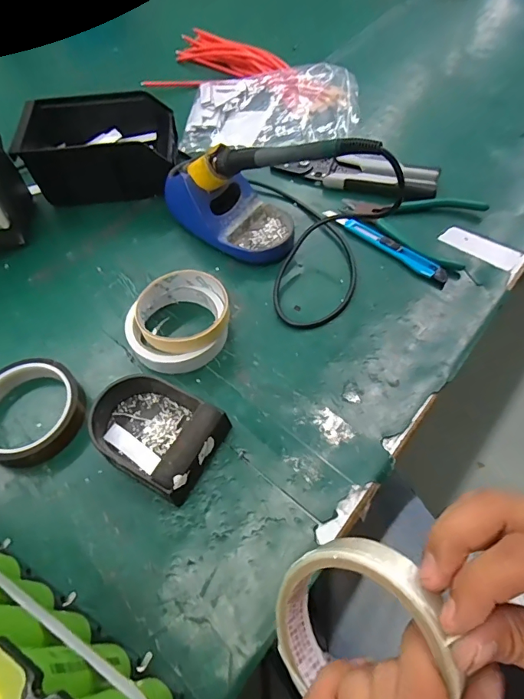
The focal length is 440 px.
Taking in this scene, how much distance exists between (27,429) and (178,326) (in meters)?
0.161

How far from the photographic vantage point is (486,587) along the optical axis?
0.178 metres

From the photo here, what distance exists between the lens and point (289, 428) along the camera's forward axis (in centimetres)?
36.7

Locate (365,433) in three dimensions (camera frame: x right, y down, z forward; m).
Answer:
(0.085, 0.069, 0.362)

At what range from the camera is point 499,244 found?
46.3 cm

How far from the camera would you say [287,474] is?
349mm

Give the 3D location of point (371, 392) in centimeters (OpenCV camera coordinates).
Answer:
(9.6, 3.8, 38.3)

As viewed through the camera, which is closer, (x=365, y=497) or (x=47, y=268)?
(x=365, y=497)

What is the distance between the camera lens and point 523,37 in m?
0.698

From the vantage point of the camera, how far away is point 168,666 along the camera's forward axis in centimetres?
28.5

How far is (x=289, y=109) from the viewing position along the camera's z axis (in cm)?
57.3

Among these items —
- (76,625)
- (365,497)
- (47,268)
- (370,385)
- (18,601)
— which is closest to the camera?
(18,601)

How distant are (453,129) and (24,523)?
654 mm

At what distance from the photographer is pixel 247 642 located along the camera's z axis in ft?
0.945

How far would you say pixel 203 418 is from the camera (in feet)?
1.115

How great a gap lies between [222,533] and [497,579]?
0.655 feet

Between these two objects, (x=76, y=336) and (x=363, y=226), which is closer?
(x=76, y=336)

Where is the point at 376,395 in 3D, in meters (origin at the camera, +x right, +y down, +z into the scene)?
(0.099, 0.040, 0.381)

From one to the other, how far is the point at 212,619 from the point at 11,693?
5.99 inches

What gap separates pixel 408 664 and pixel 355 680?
0.034m

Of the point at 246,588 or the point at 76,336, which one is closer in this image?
the point at 246,588

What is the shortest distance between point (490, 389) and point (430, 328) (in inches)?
48.45

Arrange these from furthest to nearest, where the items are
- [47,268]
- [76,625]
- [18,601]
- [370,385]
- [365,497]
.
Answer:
[47,268] → [370,385] → [365,497] → [76,625] → [18,601]
